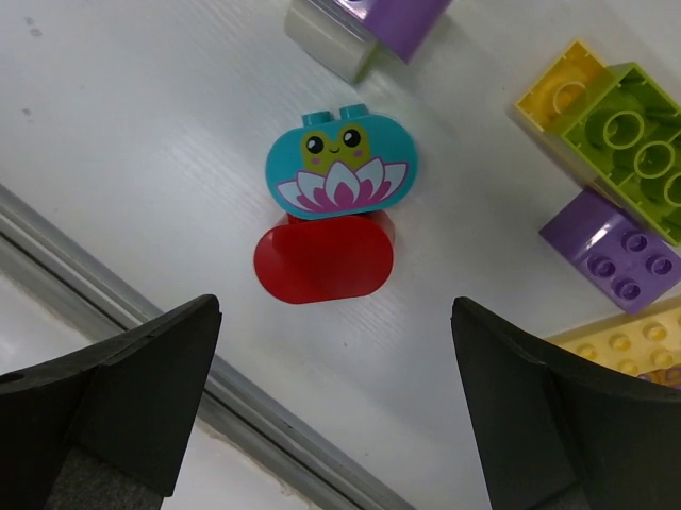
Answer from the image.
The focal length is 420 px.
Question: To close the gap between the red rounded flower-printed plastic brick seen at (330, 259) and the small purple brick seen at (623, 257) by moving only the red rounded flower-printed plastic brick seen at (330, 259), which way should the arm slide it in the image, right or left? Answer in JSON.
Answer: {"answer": "right"}

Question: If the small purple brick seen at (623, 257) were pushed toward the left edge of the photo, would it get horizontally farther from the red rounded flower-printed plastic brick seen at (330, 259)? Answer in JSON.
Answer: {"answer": "no"}

